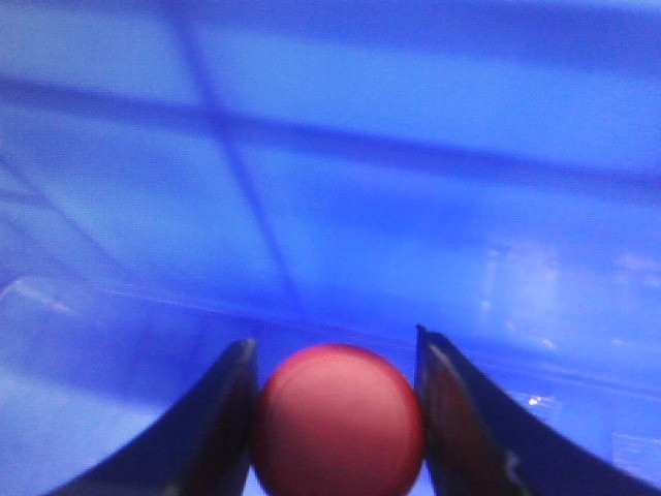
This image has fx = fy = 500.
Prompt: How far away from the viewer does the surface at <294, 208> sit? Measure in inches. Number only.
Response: 3.7

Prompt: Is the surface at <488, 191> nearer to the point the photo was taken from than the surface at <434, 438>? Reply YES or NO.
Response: YES.

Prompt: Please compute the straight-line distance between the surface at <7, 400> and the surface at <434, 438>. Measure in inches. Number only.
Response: 5.9

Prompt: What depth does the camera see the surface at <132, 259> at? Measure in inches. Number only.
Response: 5.6

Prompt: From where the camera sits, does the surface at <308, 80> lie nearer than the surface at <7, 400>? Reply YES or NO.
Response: YES.

